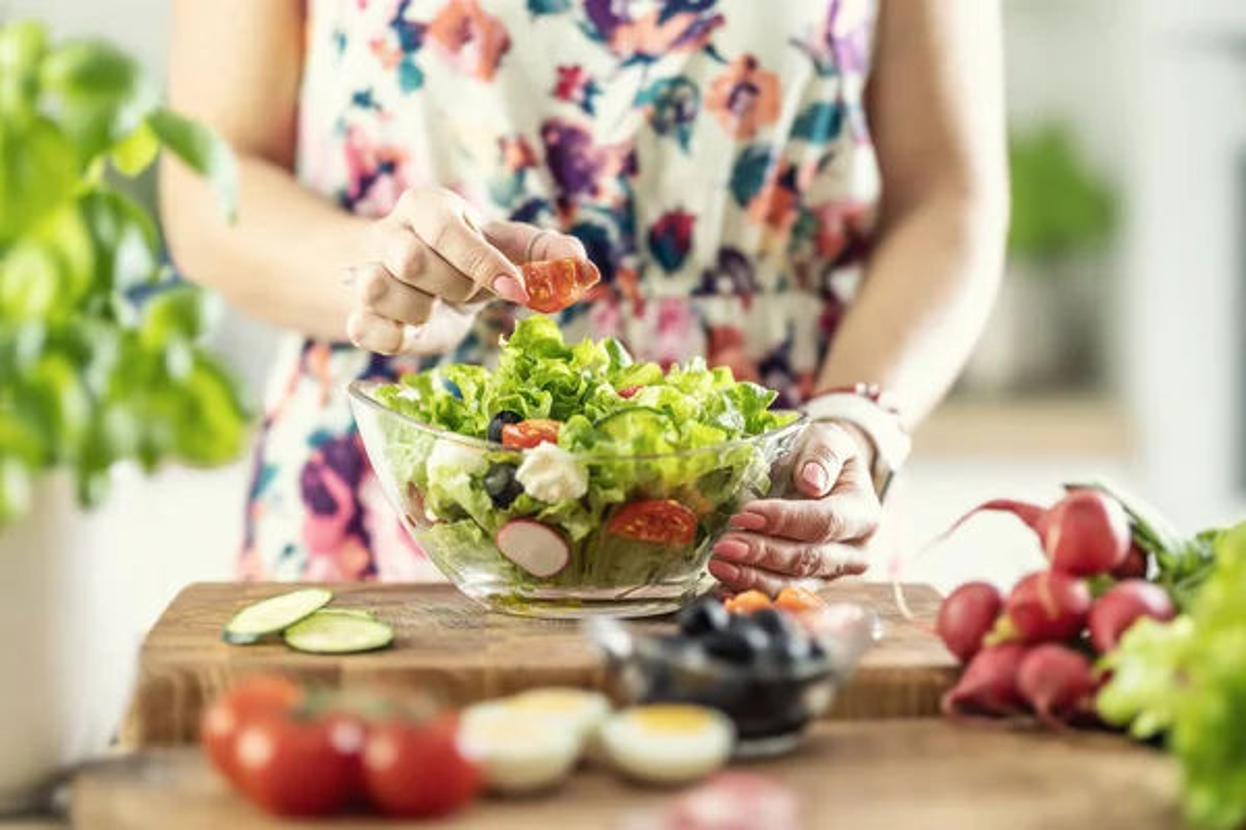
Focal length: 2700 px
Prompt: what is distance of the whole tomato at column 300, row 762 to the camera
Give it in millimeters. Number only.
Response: 1075

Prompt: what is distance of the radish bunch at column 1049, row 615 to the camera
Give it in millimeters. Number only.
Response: 1228

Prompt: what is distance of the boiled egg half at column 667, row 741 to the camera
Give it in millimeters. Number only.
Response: 1120

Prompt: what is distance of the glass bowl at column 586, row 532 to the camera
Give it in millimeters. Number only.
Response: 1334

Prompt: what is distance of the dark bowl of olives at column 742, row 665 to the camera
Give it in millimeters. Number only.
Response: 1154

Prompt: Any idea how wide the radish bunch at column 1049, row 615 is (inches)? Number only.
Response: 4.6

